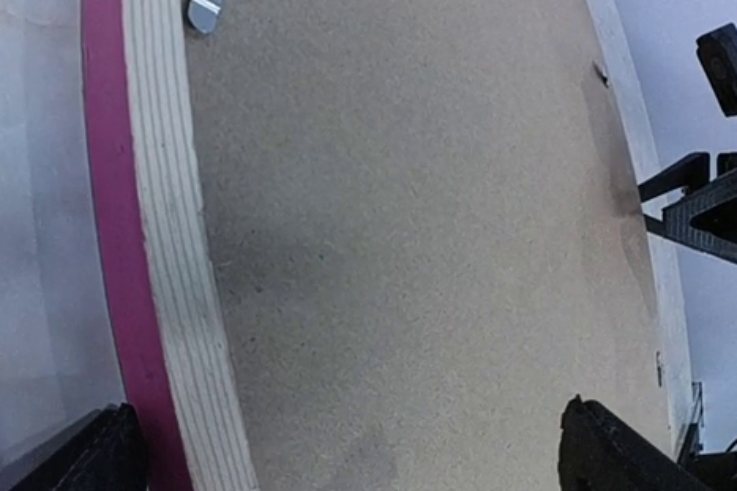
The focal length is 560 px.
**right shift needed to reach the metal clip at 205,2? Write 1 for yes and 0 for no.**
0

**Given the gripper's current pointing direction, how far ahead of the fingertips is the metal clip at 205,2? Tell me briefly.**
64 millimetres in the pointing direction.

**Which way, up or down in the wrist camera picture, should the jaws move so they point straight at the metal clip at 205,2? Tell me briefly.**
Looks like up.

